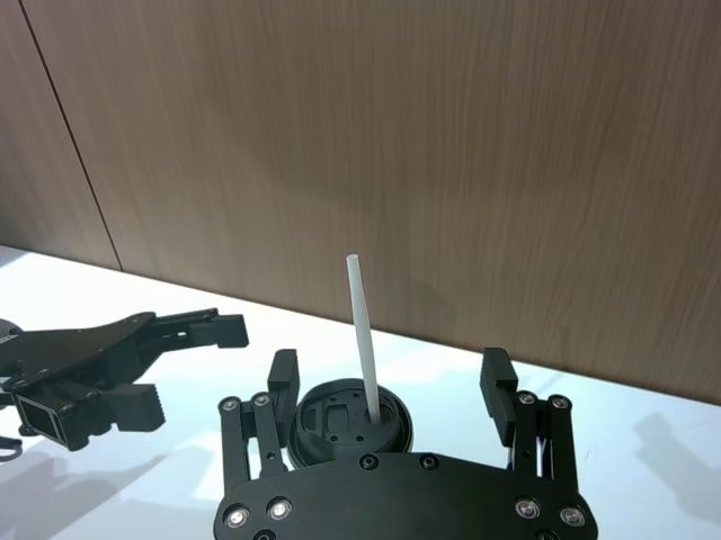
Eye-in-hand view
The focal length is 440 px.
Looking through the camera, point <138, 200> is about 609 millimetres away.
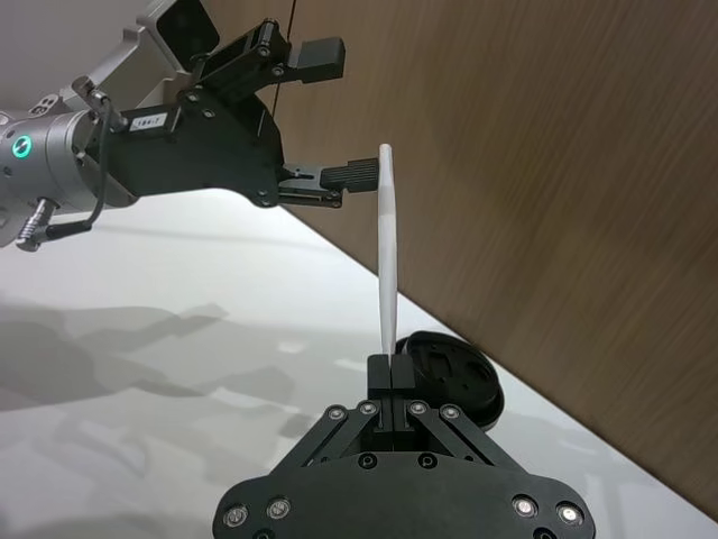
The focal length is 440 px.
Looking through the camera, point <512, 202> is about 473 millimetres away.
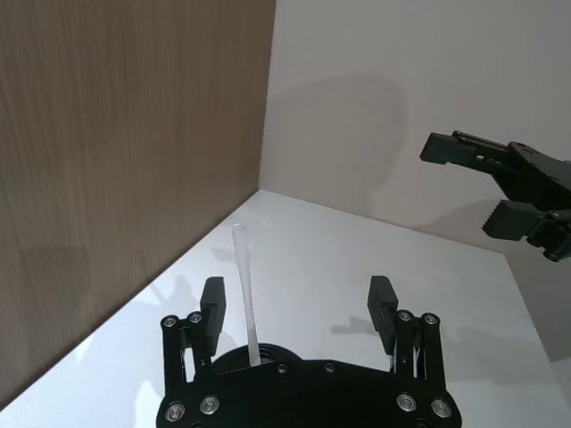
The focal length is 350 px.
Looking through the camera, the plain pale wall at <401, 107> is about 613 millimetres away.
